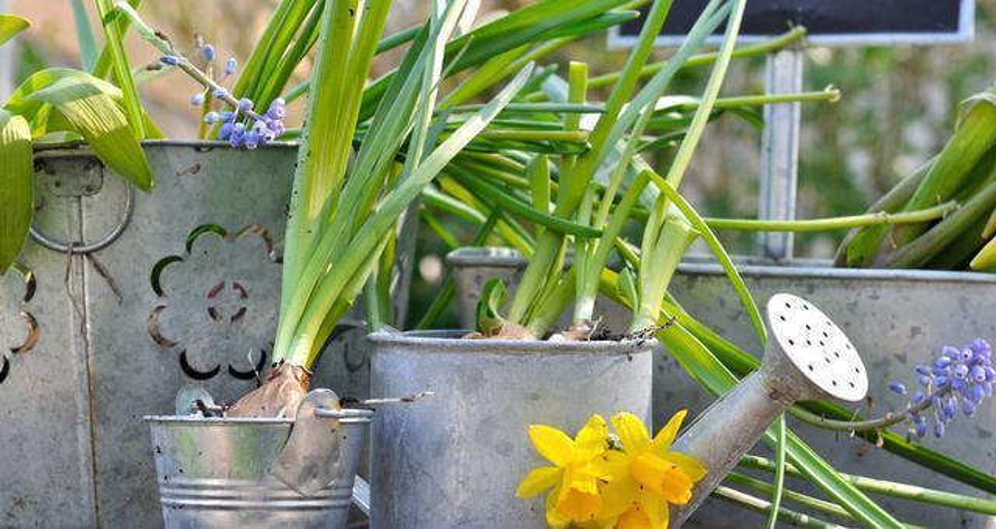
Measure the small pot rim at <505, 346> to the metal post in background at <780, 151>, straight line. Report lengths in centimeters. Digits only.
Answer: 40
Measure the flower-shaped cutout in bucket at <218, 302> to pixel <579, 363>, straight line. Report lengths in centimeters. Digits only.
Answer: 16
Measure the long strap-shaped leaf at <396, 209> to the grape hyacinth stem at <940, 394>, straight line. Report lengths in centimeters. Digits only.
Answer: 22
Measure the green plant stem at <680, 106> to pixel <235, 151>, straight line. Report lengths in centimeters. Digits only.
Answer: 25
Measure pixel <711, 307> to pixel <120, 204>, straight line. Report lengths in centimeters. Digits only.
Answer: 26
